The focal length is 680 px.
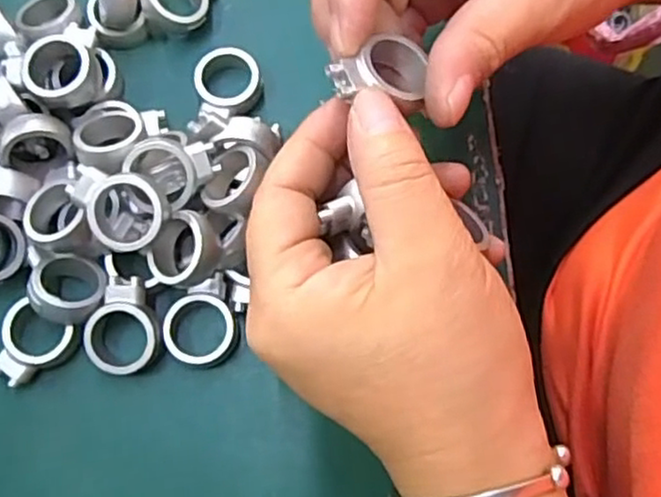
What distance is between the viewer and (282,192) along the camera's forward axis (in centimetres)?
19.1

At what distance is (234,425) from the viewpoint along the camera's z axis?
24.4 cm

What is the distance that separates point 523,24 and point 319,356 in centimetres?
11.6

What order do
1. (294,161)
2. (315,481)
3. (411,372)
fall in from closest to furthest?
(411,372)
(294,161)
(315,481)

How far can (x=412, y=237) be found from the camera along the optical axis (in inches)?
6.98

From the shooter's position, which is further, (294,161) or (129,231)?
(129,231)

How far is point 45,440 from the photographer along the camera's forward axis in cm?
23.9

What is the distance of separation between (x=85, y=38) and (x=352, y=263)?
0.153 meters

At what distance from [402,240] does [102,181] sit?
108 millimetres

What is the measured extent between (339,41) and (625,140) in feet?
0.768

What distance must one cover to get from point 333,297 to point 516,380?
0.052 metres

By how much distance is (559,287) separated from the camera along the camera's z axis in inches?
13.69

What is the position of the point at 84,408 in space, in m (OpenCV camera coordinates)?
(-0.088, 0.057, 0.242)

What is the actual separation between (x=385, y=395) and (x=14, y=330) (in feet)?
0.476

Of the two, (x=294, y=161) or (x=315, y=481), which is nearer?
(x=294, y=161)

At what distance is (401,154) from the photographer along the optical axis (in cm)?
18.5

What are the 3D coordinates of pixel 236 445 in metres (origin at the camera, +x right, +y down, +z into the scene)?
(-0.034, 0.070, 0.242)

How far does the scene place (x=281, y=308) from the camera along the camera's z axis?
17.8cm

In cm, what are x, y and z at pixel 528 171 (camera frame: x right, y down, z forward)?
(11.3, -4.4, 39.4)

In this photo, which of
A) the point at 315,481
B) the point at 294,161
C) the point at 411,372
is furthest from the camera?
the point at 315,481

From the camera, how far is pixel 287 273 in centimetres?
18.1

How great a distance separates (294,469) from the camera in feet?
0.790

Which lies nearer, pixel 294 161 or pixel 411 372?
pixel 411 372
